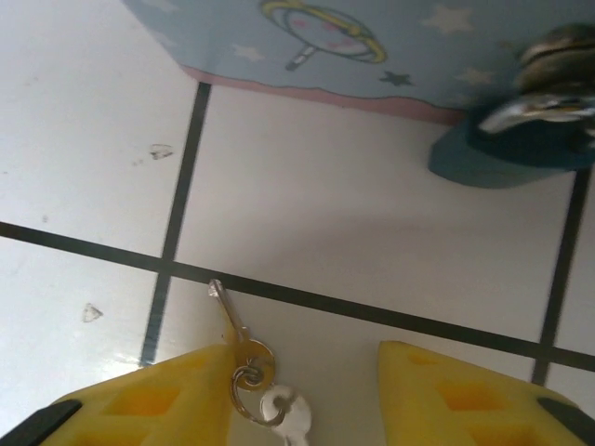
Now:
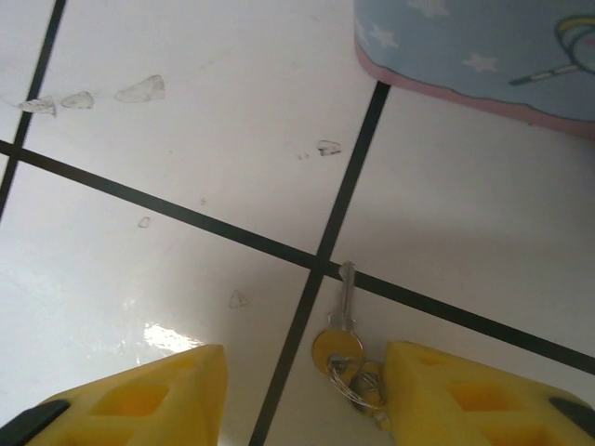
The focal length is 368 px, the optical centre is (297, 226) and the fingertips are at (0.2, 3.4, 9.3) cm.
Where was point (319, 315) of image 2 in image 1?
[173, 317]
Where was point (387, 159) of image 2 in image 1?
[217, 155]
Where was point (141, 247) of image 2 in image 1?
out of view
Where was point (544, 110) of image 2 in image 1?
[335, 91]
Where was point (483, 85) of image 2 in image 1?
[273, 74]
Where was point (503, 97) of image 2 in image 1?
[297, 83]
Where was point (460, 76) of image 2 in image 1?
[251, 68]
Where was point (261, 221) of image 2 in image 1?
[105, 231]
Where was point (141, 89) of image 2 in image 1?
out of view
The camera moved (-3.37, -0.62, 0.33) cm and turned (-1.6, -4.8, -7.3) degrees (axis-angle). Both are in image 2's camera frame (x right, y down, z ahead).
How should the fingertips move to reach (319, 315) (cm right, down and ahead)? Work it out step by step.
Same point in image 1: (173, 317)
Lens distortion: small
Without the rotation = (173, 317) rotated by (1.6, 4.8, 7.3) degrees = (198, 290)
Shift in x = 198 - 319 = -121 px
Pixels from centre = 198 - 297 = -99 px
Depth = (focal length * move right - pixels from centre * move ahead) / shift = (368 * (-3.37) - (-99) * 0.33) / (-121) = (-1240.16 - (-32.67)) / (-121) = -1207.49 / (-121) = 10.0 cm
Right of the camera = (x - centre x) * depth / focal length = (319 - 297) * 10.0 / 368 = 0.6 cm
Down from the camera = (y - centre y) * depth / focal length = (315 - 226) * 10.0 / 368 = 2.4 cm
From the fingertips = (right, down, depth) - fingertips = (0.6, 2.4, 10.0) - (0.2, 3.4, 9.3) = (0.4, -1.0, 0.7) cm
Is that point where the fingertips would close? maybe
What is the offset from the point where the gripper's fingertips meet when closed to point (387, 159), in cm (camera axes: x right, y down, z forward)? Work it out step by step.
Same point in image 1: (217, 155)
Lens distortion: small
Without the rotation = (217, 155) rotated by (1.6, 4.8, 7.3) degrees = (259, 138)
Shift in x = 259 - 387 = -128 px
Pixels from centre = 259 - 297 = -38 px
Depth = (focal length * move right - pixels from centre * move ahead) / shift = (368 * (-3.37) - (-38) * 0.33) / (-128) = (-1240.16 - (-12.54)) / (-128) = -1227.62 / (-128) = 9.6 cm
Right of the camera = (x - centre x) * depth / focal length = (387 - 297) * 9.6 / 368 = 2.3 cm
Down from the camera = (y - centre y) * depth / focal length = (159 - 226) * 9.6 / 368 = -1.7 cm
From the fingertips = (right, down, depth) - fingertips = (2.3, -1.7, 9.6) - (0.2, 3.4, 9.3) = (2.1, -5.1, 0.3) cm
Is that point where the fingertips would close? no
